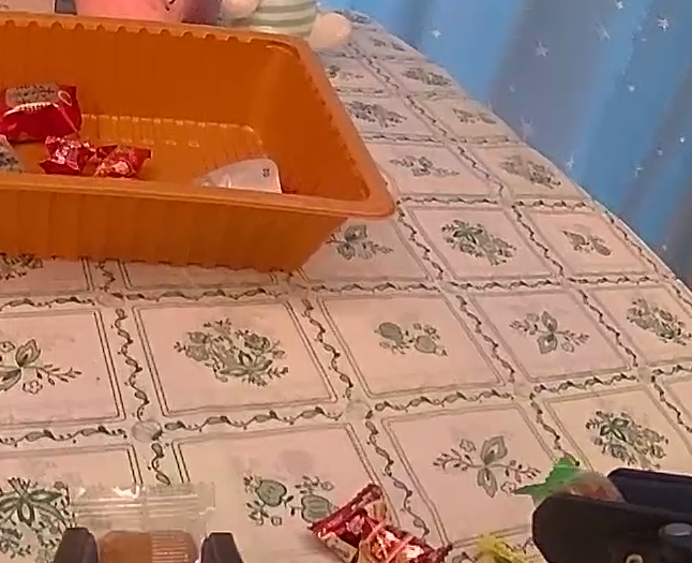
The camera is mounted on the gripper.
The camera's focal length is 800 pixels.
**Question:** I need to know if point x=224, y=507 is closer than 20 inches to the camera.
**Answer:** Yes

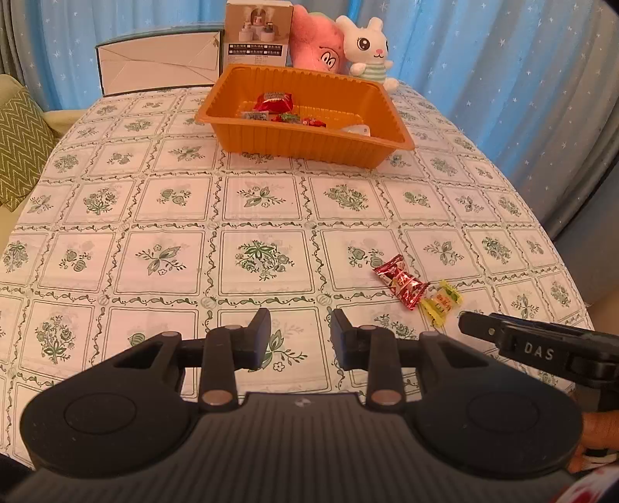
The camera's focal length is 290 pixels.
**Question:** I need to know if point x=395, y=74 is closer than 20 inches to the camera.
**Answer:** No

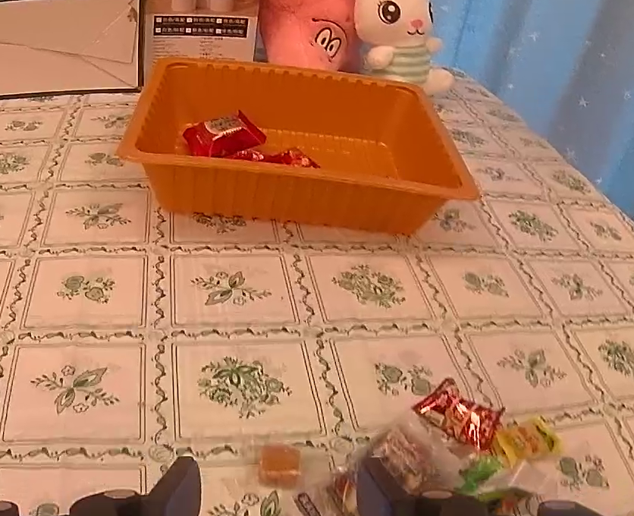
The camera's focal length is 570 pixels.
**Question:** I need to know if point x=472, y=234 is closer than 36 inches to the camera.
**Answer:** Yes

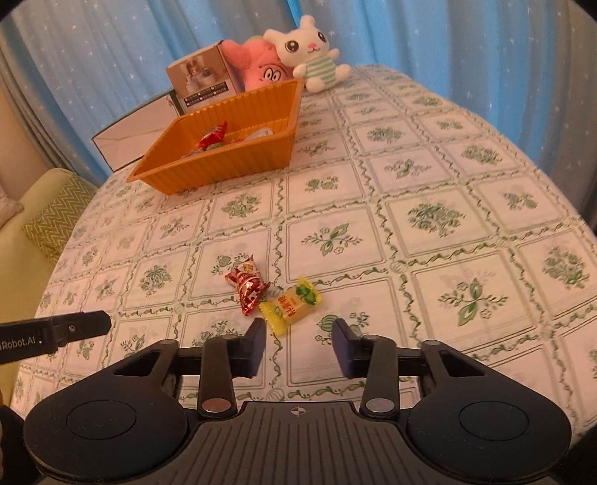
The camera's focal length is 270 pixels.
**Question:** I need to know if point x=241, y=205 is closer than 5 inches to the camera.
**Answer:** No

